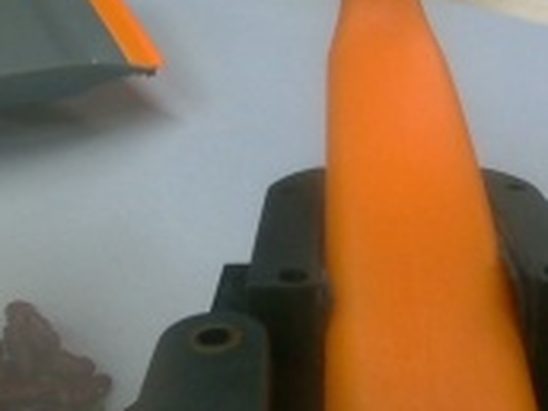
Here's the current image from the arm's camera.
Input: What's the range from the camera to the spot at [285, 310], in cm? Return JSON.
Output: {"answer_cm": 7.9}
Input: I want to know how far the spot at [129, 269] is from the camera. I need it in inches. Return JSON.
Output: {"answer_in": 9.9}
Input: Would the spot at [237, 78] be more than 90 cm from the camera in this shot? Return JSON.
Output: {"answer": false}
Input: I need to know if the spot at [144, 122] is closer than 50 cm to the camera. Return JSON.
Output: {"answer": true}
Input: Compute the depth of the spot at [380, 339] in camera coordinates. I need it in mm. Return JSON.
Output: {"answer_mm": 77}
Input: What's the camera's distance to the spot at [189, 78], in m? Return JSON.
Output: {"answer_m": 0.378}
